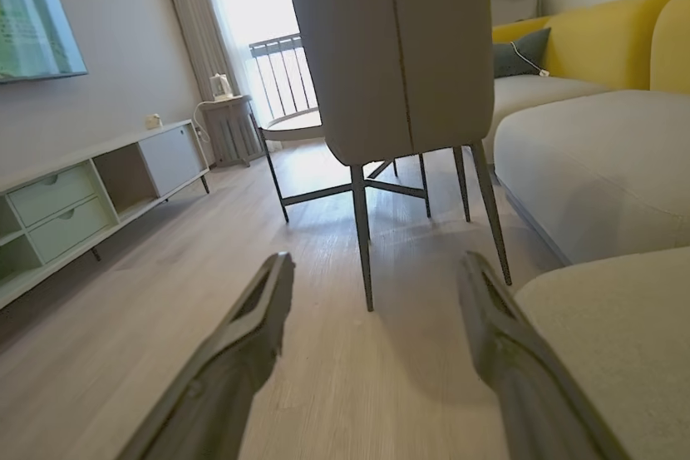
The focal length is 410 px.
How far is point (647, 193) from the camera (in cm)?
68.9
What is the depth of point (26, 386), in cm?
114.6
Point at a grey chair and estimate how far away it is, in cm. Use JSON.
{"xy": [390, 24], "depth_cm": 84.0}
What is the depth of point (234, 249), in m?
1.807
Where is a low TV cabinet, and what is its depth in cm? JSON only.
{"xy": [7, 215], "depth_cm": 144.4}
